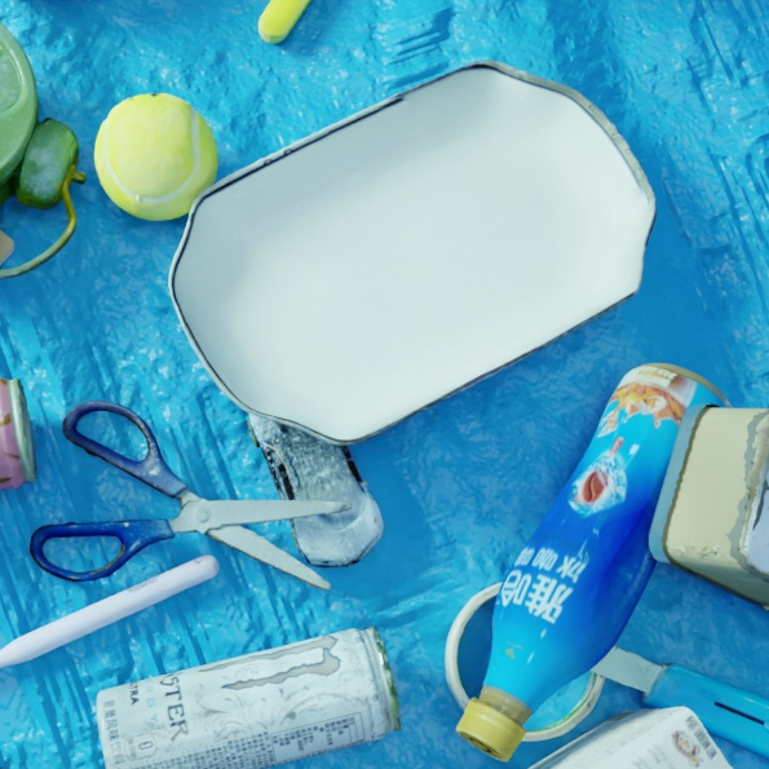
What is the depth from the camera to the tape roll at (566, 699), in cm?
63.5
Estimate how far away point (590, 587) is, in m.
0.573
